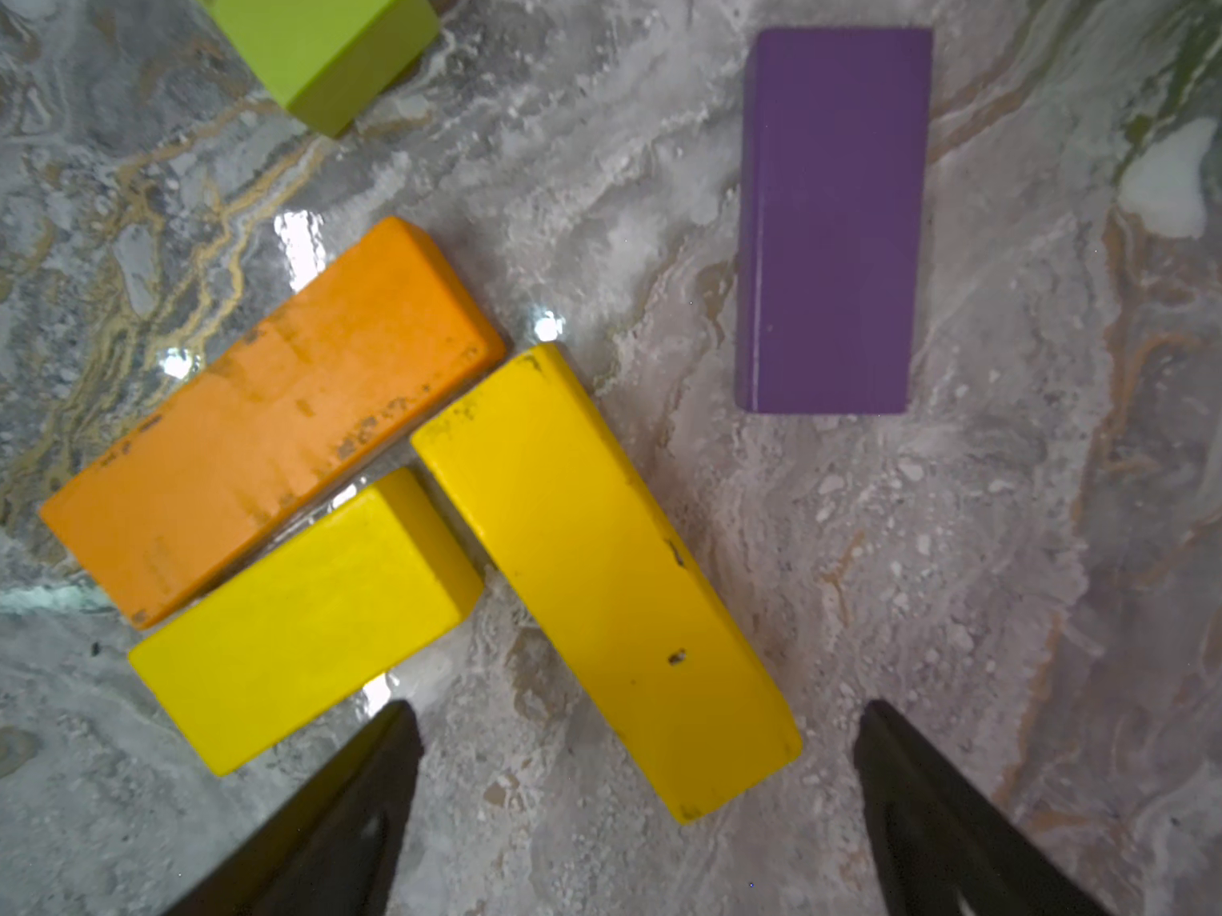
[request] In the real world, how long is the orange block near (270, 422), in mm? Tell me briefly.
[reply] Probably 88 mm.
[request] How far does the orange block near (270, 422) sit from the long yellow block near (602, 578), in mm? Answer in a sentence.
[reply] It's about 66 mm.
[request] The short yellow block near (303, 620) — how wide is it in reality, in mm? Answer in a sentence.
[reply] It's about 29 mm across.
